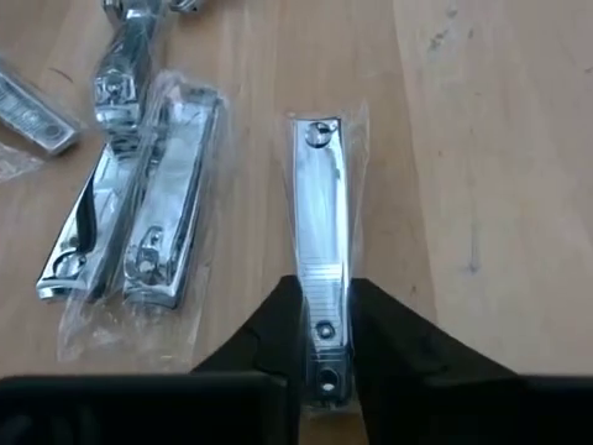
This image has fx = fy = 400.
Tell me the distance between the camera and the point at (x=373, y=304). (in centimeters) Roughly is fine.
~8 cm

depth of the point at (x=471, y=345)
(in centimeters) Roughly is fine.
~9 cm

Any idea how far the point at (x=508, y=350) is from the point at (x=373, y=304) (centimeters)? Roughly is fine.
~3 cm

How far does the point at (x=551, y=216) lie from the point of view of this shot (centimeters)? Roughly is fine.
~10 cm

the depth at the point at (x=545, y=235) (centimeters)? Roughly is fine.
~10 cm

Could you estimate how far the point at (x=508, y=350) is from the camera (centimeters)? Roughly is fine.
~9 cm

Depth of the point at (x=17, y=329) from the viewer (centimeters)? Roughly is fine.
~9 cm

